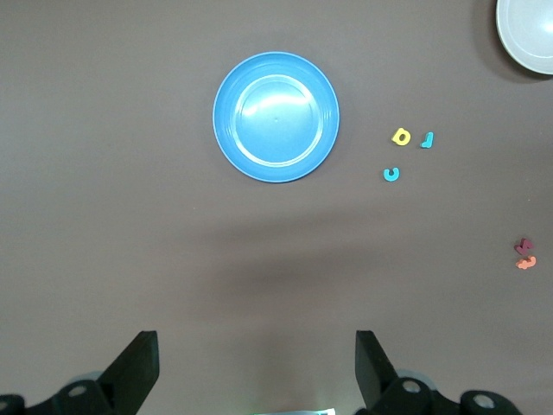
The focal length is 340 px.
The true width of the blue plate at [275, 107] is 0.20m.
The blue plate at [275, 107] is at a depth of 0.54m.
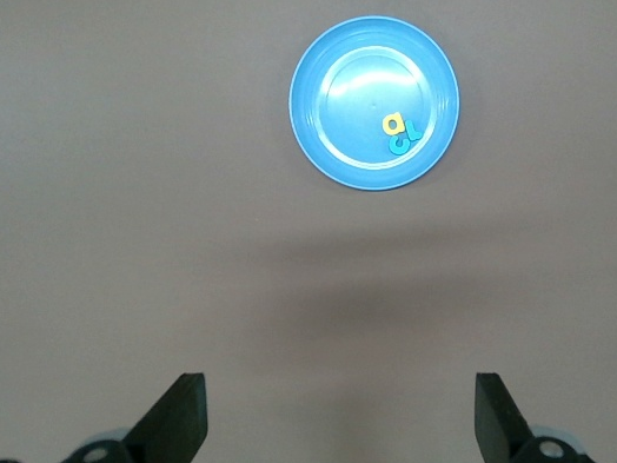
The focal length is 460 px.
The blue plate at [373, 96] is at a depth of 0.55m.
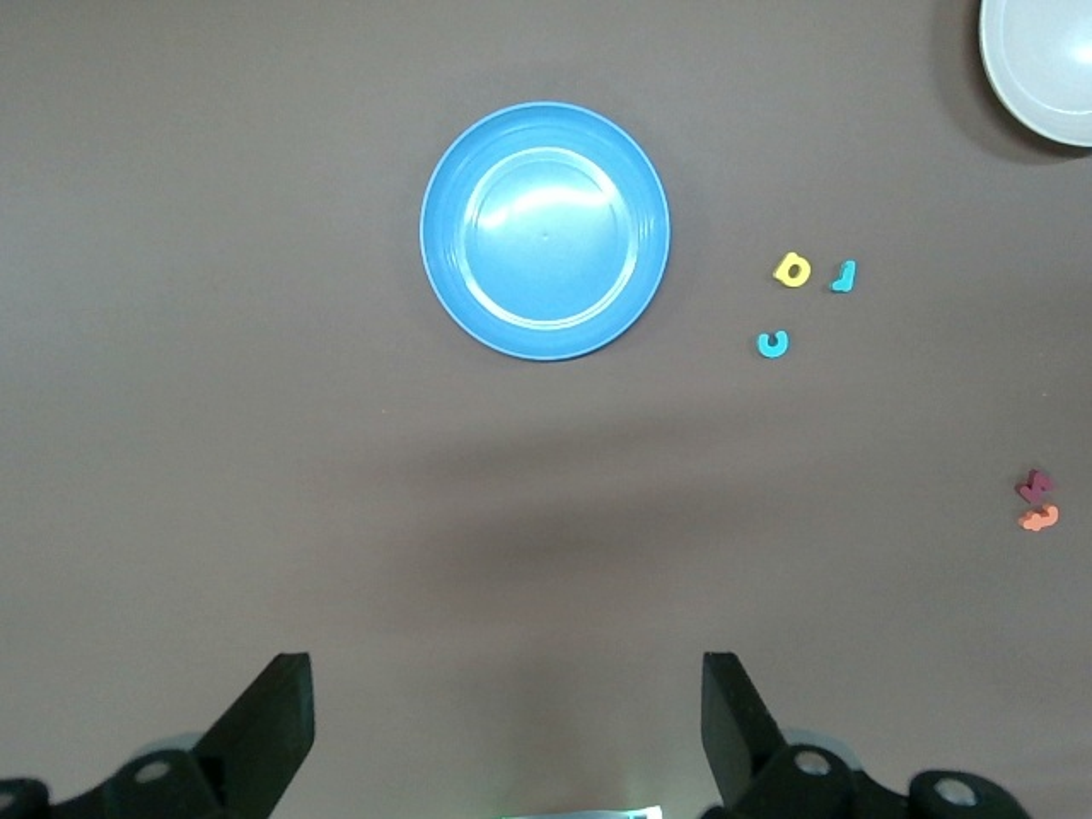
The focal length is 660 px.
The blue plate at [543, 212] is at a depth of 0.54m.
